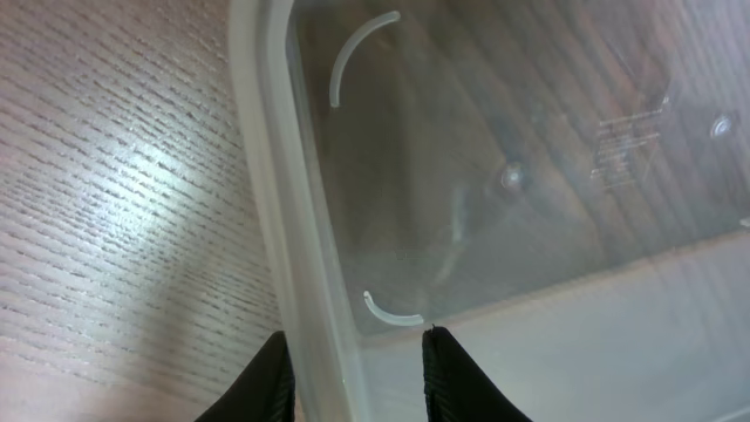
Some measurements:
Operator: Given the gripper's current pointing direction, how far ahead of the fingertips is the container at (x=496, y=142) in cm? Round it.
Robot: 9 centimeters
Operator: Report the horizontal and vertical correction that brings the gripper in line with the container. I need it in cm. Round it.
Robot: right: 5 centimeters, then up: 3 centimeters
